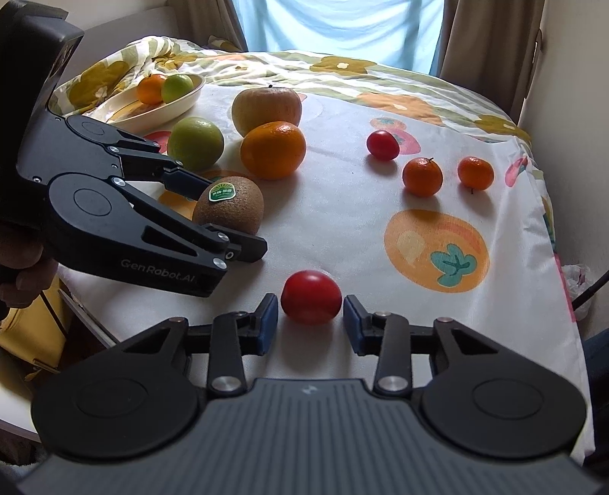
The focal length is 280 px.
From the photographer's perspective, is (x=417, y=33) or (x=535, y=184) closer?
(x=535, y=184)

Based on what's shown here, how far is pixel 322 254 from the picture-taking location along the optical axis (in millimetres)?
198

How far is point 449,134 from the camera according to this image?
33.4 centimetres

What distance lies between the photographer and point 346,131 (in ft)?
1.056

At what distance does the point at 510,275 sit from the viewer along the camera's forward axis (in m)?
0.149

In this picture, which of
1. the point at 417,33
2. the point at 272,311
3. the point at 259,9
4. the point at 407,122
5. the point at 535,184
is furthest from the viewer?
the point at 259,9

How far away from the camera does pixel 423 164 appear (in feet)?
0.753

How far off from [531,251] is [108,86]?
1376 millimetres

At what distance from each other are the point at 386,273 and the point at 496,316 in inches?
3.21

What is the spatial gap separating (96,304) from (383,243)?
216mm

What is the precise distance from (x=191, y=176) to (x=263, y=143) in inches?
2.63

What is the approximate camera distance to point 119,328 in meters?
0.148

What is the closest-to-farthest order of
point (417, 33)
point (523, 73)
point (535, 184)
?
point (535, 184) < point (523, 73) < point (417, 33)

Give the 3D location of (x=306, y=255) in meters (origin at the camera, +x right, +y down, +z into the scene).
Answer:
(0.000, 0.015, 0.197)

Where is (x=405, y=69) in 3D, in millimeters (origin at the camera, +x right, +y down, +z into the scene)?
(563, -952, 1370)

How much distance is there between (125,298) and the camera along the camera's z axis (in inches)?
6.47

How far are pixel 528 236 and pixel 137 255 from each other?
0.722 feet

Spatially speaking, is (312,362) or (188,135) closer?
(312,362)

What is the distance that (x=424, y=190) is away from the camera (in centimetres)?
23.2

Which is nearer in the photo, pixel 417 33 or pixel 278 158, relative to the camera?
pixel 278 158

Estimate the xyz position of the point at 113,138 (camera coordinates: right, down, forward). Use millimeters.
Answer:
(-126, -62, 146)

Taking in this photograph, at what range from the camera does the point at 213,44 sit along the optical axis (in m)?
1.506

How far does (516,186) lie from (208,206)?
10.80 inches
